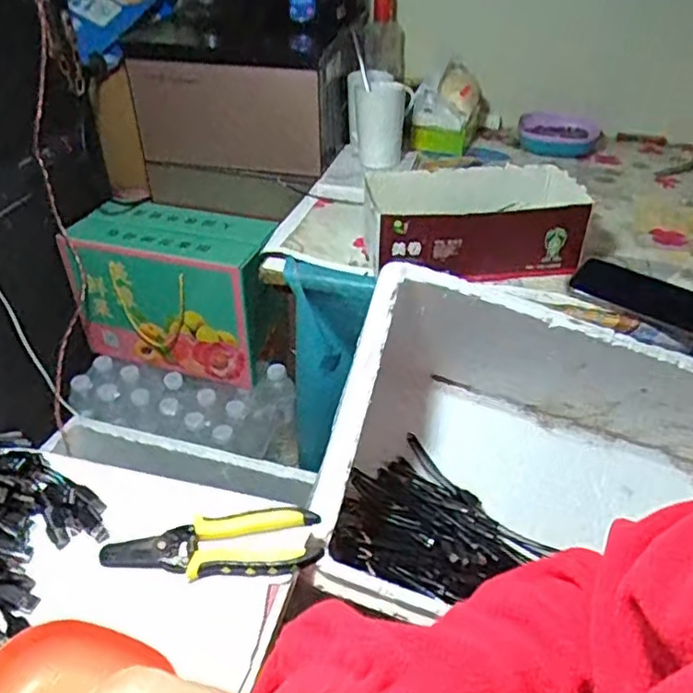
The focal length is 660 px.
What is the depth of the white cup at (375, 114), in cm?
104.0
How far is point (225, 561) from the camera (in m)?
0.51
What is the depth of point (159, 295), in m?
1.05
